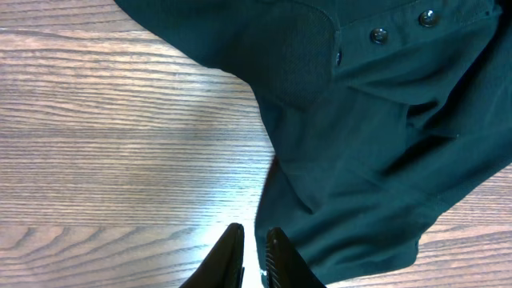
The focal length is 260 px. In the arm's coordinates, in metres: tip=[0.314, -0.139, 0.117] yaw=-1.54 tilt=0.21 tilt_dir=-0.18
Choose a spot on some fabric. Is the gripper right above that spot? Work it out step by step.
Fabric: pixel (386, 114)
Going straight down, the gripper lands at: (249, 147)
Gap right in the image ≈ 0.106 m
Gap up in the image ≈ 0.030 m
Image right, in the arm's axes = (cos(yaw), sin(yaw)) = (cos(-1.54), sin(-1.54)) = (0.031, -1.000)
Image up, in the arm's axes = (-sin(yaw), cos(yaw)) = (1.000, 0.031)
Move = gap right × image right + gap up × image up = 0.106 × (0.031, -1.000) + 0.030 × (1.000, 0.031) = (0.033, -0.105) m
Target = tip + move = (0.314, -0.139) + (0.033, -0.105) = (0.347, -0.244) m
Length of the move = √(0.033² + (-0.105)²) = 0.110 m
Lined up (within 0.02 m)? 0.110 ≥ 0.02, so no
